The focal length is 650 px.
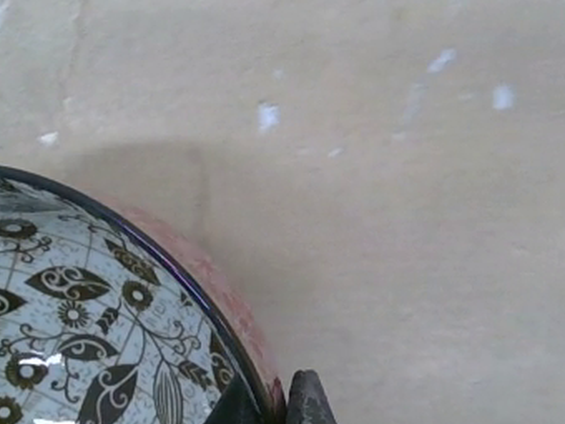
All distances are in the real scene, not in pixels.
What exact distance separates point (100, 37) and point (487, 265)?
0.445 ft

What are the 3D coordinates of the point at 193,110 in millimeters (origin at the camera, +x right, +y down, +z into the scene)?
(-26, -29, 196)

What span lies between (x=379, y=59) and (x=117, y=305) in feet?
0.338

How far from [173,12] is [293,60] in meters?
0.036

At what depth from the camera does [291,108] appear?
196 mm

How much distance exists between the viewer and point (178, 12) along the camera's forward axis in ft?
0.630

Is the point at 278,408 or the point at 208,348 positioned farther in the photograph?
the point at 208,348

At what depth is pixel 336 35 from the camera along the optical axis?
0.194 metres

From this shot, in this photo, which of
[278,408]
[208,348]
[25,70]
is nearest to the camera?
[278,408]

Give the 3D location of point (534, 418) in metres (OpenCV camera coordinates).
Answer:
(0.087, 0.071, 0.212)

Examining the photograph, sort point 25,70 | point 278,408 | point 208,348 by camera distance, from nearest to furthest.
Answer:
point 278,408 < point 208,348 < point 25,70

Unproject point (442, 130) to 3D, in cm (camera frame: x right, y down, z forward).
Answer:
(4.9, -2.5, 19.8)

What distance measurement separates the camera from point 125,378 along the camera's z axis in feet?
0.567

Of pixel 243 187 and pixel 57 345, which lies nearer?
pixel 57 345

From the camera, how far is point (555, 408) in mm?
212

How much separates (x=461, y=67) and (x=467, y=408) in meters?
0.111

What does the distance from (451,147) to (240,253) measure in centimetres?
7.3

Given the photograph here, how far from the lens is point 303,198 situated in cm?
20.0

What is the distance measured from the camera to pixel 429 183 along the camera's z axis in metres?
0.200

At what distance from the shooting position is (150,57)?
19.3cm

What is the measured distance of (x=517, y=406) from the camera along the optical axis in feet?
0.693

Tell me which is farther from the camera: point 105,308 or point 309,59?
point 309,59
